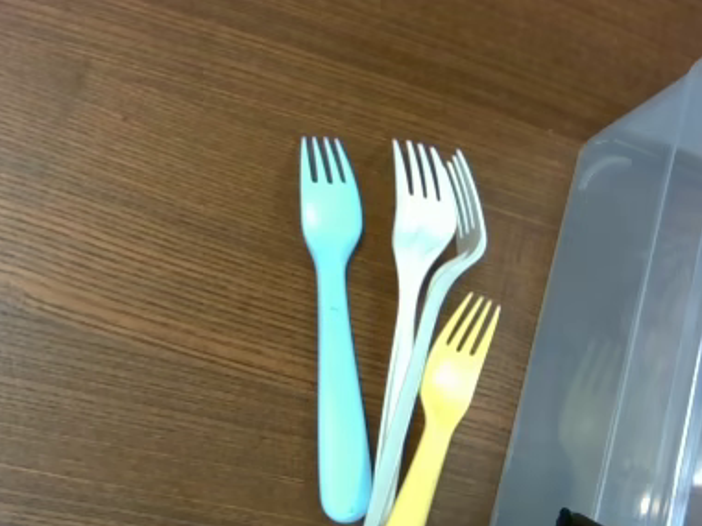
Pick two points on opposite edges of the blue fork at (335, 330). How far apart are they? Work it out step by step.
True span ≈ 15.9 cm
Opposite edges: (328, 138), (342, 523)
Span in pixels = √((342 − 328)² + (523 − 138)²) = 385 px
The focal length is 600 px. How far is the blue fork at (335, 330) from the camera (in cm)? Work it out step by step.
Depth = focal length × true span / span in pixels = 600 × 15.9 / 385 = 24.8 cm
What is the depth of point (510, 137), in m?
0.28
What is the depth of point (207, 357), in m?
0.24
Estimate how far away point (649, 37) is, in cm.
30.0
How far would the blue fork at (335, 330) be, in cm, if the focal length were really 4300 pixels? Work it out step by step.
Depth = focal length × true span / span in pixels = 4300 × 15.9 / 385 = 177.6 cm
